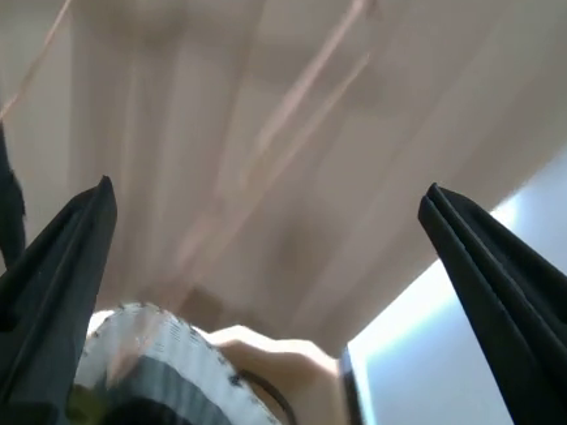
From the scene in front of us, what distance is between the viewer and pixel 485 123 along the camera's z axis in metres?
0.74

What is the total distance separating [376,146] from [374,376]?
0.59m

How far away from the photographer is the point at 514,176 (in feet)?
2.68

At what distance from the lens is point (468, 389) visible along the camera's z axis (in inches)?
32.30

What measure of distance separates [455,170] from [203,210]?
49.6cm

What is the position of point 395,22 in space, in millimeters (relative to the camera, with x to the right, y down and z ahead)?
(156, -268, 617)

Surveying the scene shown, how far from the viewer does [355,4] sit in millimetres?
587

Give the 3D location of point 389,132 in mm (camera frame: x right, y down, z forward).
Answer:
(187, -144, 789)

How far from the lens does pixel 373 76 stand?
688 millimetres

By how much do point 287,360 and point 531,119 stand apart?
841 millimetres

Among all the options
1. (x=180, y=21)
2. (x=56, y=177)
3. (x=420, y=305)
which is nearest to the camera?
(x=180, y=21)

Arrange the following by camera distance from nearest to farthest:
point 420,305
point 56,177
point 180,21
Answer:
point 180,21
point 56,177
point 420,305

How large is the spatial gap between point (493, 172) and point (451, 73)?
22.7 cm

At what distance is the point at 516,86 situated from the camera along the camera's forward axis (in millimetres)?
699

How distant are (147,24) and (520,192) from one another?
2.192 feet

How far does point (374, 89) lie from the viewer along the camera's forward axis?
70.9 cm

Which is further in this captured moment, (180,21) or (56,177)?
(56,177)

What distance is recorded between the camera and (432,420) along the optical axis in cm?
88.9

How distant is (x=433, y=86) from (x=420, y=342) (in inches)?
21.23

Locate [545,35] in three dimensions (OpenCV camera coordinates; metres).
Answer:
(0.371, -0.252, 0.642)

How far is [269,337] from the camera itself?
4.112ft

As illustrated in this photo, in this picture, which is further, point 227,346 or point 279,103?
point 227,346
